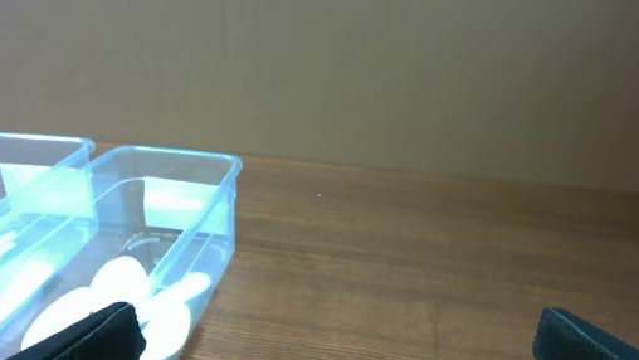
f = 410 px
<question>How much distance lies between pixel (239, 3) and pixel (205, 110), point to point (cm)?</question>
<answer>16.7</answer>
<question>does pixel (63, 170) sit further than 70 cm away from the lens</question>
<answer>No</answer>
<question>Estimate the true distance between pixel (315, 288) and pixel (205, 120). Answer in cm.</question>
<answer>36.5</answer>
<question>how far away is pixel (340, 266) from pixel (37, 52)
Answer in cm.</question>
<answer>56.9</answer>
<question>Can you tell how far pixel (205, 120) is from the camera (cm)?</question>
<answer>63.7</answer>
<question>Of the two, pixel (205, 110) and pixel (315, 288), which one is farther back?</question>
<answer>pixel (205, 110)</answer>
